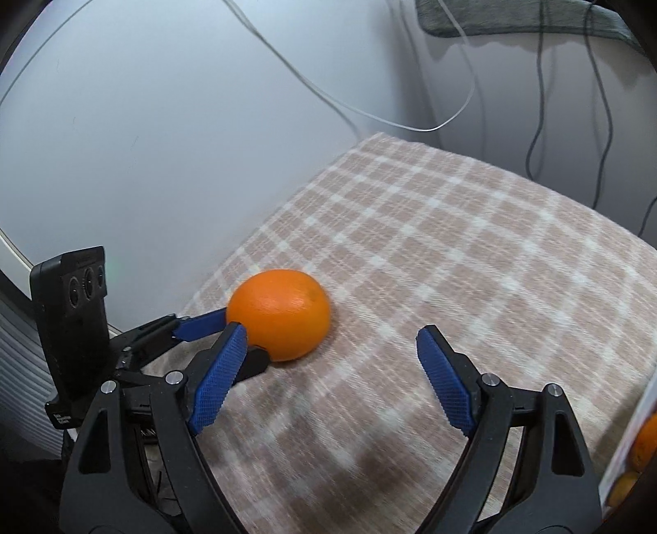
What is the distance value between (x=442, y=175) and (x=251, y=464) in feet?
0.991

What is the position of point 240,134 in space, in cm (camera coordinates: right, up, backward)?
(-10.0, 14.0, -24.5)

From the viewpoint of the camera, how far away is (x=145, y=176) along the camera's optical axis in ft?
0.659

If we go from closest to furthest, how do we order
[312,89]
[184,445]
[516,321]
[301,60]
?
[184,445] < [516,321] < [301,60] < [312,89]

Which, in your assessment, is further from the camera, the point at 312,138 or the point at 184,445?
the point at 312,138

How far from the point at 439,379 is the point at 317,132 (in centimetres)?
31.0

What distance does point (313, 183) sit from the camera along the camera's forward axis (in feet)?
1.006

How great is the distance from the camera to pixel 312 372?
0.165 metres

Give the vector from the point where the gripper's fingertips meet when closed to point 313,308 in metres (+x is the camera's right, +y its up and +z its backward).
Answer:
(-0.011, 0.006, -0.026)

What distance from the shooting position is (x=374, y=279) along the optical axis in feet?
0.627

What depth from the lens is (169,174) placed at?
0.713 ft

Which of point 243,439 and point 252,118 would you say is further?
point 252,118

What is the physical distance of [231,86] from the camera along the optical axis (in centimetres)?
21.1

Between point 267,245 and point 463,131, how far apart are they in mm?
394

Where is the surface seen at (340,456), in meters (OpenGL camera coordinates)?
(0.006, -0.120, -0.120)

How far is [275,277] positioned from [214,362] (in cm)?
8.8

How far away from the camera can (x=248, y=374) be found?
5.10 inches

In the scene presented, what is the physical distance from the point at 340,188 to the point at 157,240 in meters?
0.219

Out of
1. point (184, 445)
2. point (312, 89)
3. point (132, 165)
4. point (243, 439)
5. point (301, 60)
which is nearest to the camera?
point (184, 445)

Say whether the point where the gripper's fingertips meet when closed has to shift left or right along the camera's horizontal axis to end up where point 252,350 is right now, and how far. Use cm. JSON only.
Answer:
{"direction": "left", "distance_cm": 4.4}

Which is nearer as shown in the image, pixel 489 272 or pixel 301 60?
pixel 489 272

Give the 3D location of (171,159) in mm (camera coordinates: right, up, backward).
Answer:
(-166, 104, -211)

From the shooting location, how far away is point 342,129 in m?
0.320

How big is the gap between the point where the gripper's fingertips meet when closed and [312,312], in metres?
0.028

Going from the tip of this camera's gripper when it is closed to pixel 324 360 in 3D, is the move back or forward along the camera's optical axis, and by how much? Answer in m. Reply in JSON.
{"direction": "forward", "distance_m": 0.039}

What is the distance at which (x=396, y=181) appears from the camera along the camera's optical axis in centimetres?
24.9

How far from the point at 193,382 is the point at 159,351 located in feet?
0.432
